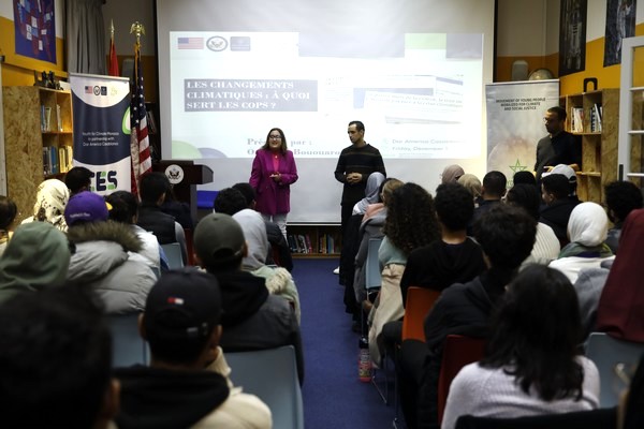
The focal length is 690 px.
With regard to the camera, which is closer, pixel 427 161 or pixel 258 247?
pixel 258 247

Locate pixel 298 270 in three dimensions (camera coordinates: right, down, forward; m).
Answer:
(-0.26, 0.64, 7.84)

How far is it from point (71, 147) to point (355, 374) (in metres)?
4.08

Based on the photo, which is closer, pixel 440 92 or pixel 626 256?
pixel 626 256

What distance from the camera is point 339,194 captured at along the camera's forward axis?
847 cm

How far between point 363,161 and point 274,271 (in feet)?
14.8

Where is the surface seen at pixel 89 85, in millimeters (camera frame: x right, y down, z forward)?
(-2211, -1231, 6602)

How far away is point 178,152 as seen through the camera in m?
8.35

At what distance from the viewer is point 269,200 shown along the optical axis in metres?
7.56

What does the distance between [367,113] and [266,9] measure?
5.66 ft

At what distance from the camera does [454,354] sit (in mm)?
2283

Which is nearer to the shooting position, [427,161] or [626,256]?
[626,256]

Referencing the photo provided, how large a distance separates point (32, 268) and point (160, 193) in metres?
2.10

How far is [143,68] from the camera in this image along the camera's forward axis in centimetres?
860

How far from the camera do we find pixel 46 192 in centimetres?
440

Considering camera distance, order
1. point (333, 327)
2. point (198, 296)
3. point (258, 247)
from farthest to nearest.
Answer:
point (333, 327) → point (258, 247) → point (198, 296)

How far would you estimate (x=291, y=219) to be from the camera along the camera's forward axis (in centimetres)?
850

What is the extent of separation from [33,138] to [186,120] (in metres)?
2.57

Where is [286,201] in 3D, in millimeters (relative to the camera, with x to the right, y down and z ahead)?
(-398, -149, 7688)

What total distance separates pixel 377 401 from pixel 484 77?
5.51 meters

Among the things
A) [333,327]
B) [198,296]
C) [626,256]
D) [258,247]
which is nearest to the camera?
[198,296]

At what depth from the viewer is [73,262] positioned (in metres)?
2.76

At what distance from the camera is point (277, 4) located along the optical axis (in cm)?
827
